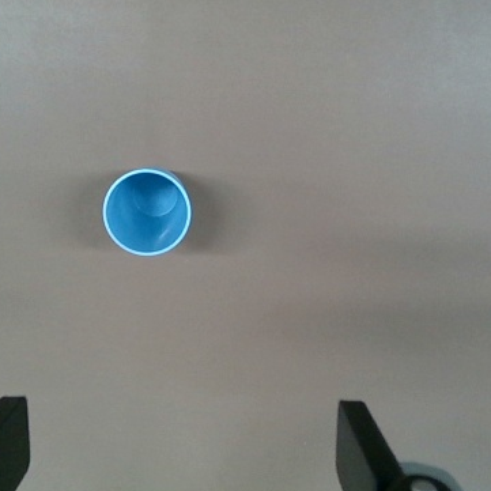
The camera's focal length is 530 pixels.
Question: Looking at this frame, should the TCP go left to align with the light-blue cup at pixel (147, 207)?
Answer: Yes.

Question: wrist camera: gripper needs up or down to point at the light-blue cup at pixel (147, 207)?
Answer: Up.

Question: How far ahead along the tool axis is the light-blue cup at pixel (147, 207) from the TCP?
Answer: 41.8 centimeters.

